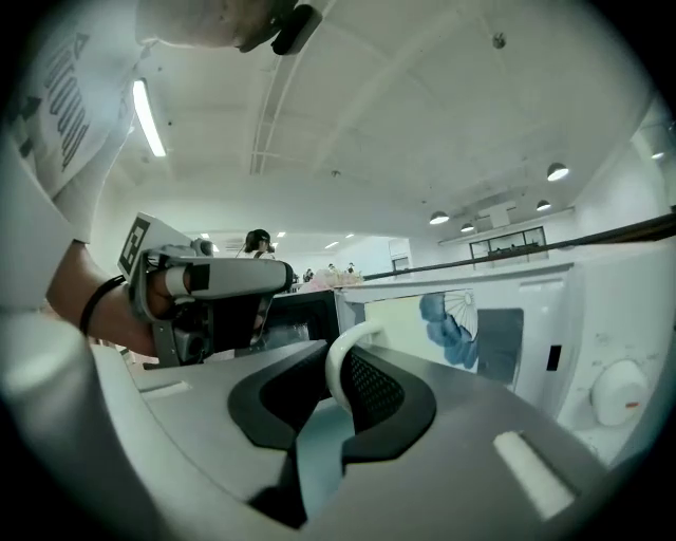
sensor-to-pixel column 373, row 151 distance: 3.0 m
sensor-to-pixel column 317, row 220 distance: 3.7 m
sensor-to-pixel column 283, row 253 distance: 6.2 m
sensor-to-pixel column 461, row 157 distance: 3.1 m
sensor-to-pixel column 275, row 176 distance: 3.1 m
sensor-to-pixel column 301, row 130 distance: 2.3 m
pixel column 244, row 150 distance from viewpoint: 2.3 m
